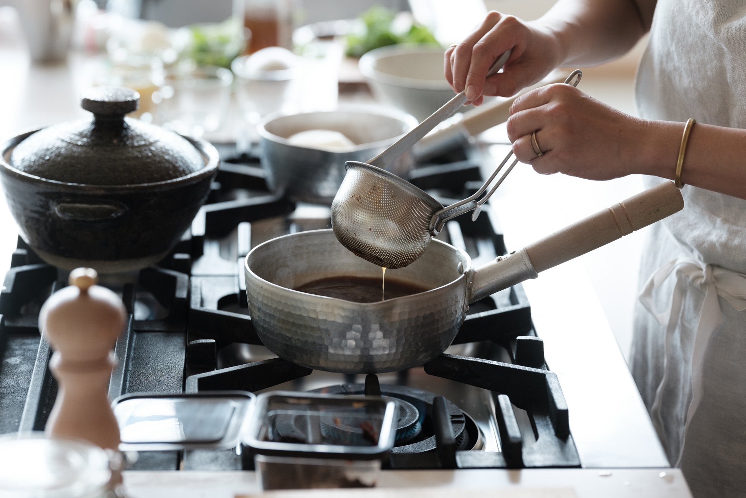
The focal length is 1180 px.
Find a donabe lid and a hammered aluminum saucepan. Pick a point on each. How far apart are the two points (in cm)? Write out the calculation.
Donabe lid: at (106, 146), depth ~ 106.4 cm
Hammered aluminum saucepan: at (406, 314), depth ~ 92.3 cm
Offset across the image ~ 30.1 cm
Depth offset = 106.4 - 92.3 = 14.1 cm
Total distance = sqrt(offset across the image**2 + depth offset**2) = sqrt(30.1**2 + 14.1**2) = 33.2 cm
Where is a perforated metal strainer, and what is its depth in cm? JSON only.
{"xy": [400, 204], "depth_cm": 99.2}
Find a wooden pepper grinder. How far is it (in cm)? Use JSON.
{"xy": [83, 358], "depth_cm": 76.7}
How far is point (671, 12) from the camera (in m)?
1.14
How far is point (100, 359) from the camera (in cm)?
77.4
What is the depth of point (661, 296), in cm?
122.3
